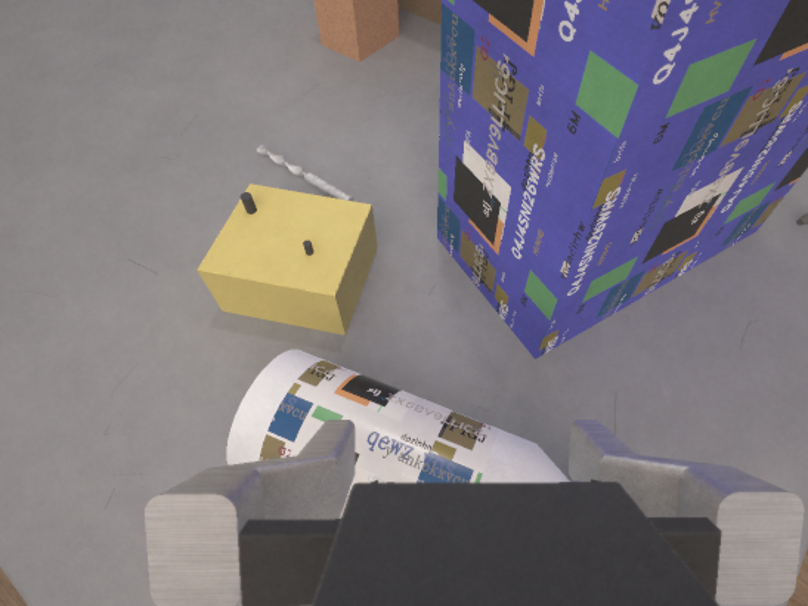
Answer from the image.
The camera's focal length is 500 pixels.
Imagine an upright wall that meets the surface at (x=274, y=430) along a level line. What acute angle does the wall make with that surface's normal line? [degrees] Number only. 26
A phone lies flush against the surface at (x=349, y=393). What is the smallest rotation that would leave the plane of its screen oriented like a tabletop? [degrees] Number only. 23
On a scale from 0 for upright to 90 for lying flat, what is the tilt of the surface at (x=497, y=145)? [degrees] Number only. 0
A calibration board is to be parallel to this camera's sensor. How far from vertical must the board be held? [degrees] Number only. 55
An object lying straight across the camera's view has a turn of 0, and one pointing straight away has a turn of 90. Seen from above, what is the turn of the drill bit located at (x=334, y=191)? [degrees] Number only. 39
